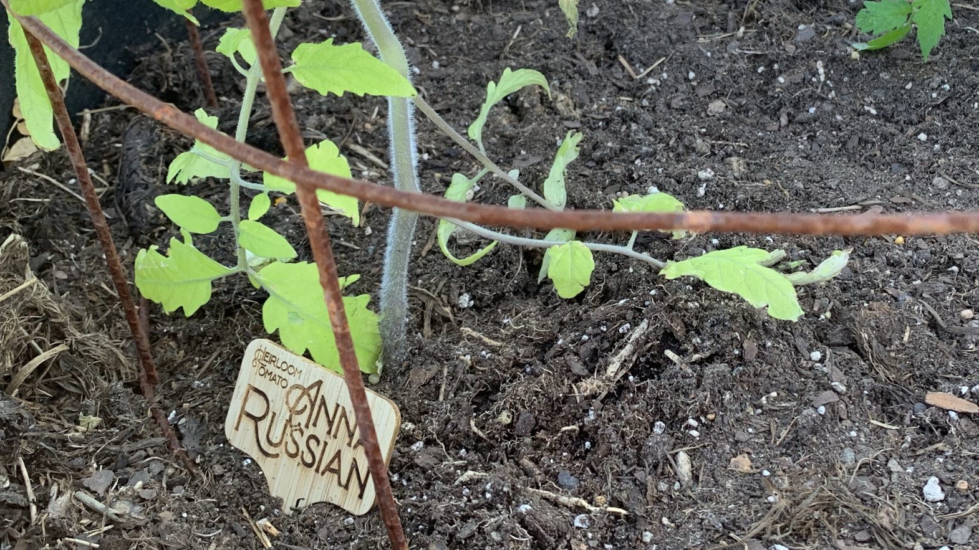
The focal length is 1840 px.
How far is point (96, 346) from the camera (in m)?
0.98
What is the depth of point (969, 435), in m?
0.95
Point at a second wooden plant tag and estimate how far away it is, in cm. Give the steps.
Position in the image: (304, 428)
Edges: (242, 357), (373, 504)
Span in pixels = √((373 - 242)² + (504 - 357)²) = 197 px
Real span ≈ 9.5 cm
Distance from the camera = focal length · real span / span in pixels = 1840 · 9.5 / 197 = 88.7 cm
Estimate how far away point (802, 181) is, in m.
1.12
